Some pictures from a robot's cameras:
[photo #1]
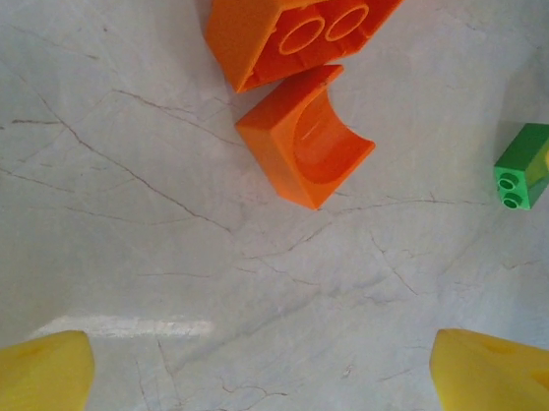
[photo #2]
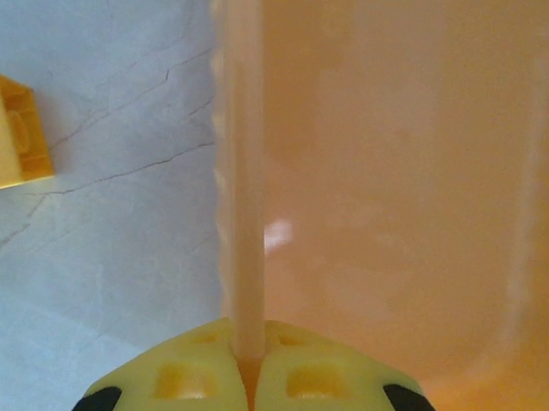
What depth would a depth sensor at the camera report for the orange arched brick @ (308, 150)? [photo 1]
approx. 12.4 cm
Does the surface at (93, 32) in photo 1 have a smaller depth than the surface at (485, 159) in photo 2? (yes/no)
yes
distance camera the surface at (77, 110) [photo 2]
approx. 13.4 cm
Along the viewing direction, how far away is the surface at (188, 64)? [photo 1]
approx. 10.5 cm
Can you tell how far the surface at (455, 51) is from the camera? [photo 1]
approx. 17.3 cm
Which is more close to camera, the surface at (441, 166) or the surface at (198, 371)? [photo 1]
the surface at (198, 371)
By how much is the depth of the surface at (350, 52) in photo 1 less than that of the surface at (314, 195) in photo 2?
3.6 cm
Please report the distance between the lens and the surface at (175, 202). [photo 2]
approx. 14.7 cm
